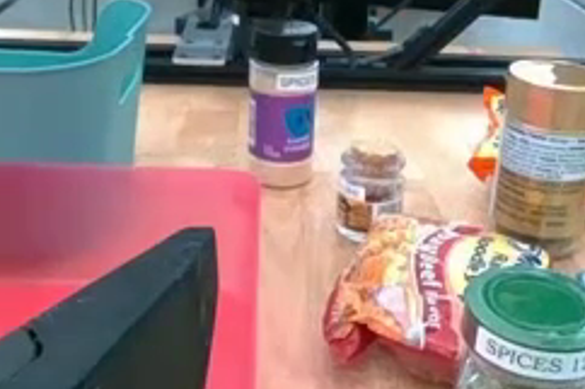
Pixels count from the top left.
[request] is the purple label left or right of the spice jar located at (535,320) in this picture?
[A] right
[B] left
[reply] B
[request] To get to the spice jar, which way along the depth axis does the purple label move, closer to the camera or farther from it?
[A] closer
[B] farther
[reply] A
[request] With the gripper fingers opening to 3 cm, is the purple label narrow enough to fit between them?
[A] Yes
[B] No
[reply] B
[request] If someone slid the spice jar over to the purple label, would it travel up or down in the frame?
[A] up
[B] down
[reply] A
